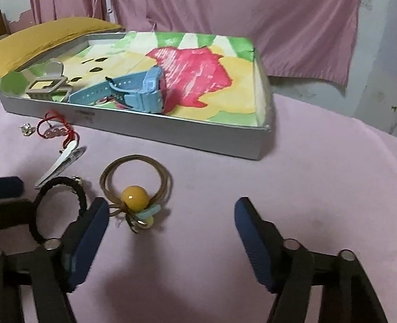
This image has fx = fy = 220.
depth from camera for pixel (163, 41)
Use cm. About 34.0 centimeters.
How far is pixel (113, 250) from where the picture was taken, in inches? About 4.9 inches.
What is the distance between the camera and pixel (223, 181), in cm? About 17.2 centimeters.
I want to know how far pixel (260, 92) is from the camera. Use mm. About 241 millimeters.
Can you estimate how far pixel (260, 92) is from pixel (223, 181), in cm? About 13.0 centimeters.
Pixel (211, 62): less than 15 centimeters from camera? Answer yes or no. No.
